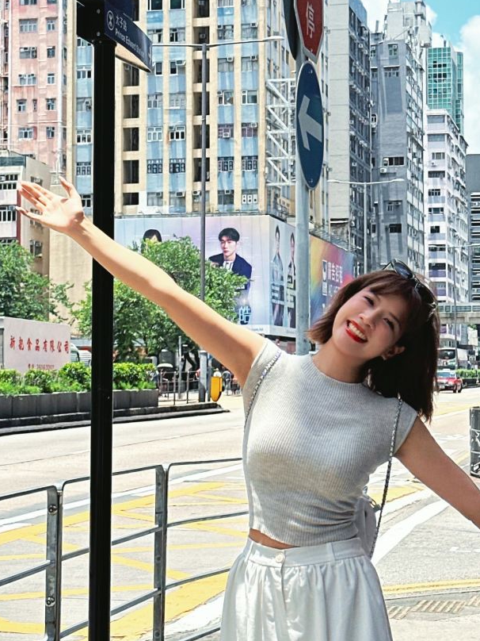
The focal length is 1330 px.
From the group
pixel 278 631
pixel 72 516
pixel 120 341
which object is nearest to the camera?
pixel 278 631

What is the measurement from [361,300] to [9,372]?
30974 millimetres

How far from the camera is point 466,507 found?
3102mm

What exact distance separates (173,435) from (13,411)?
426cm

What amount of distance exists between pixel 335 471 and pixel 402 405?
0.23 meters

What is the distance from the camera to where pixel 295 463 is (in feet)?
9.88

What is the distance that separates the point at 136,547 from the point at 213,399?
4350cm

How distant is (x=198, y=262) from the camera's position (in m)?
75.5

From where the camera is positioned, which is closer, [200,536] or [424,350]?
[424,350]

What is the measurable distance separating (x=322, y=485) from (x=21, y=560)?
4.17 metres

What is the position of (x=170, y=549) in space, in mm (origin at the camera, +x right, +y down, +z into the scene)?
(-462, 1518, 8986)

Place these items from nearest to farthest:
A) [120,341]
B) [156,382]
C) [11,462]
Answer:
[11,462], [156,382], [120,341]

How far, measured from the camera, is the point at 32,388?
34246 mm

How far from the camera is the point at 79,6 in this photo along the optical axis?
462 centimetres

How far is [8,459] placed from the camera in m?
21.9

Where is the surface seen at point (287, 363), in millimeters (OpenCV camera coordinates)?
(112, 101, 3132)

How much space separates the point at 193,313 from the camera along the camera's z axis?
10.5 feet

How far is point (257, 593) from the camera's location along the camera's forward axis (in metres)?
3.03

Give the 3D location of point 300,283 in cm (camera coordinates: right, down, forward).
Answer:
(22, -14, 489)

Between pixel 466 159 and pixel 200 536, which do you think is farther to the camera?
pixel 466 159

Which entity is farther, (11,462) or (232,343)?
(11,462)

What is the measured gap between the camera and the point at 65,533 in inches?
452

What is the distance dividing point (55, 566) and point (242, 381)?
2346 mm
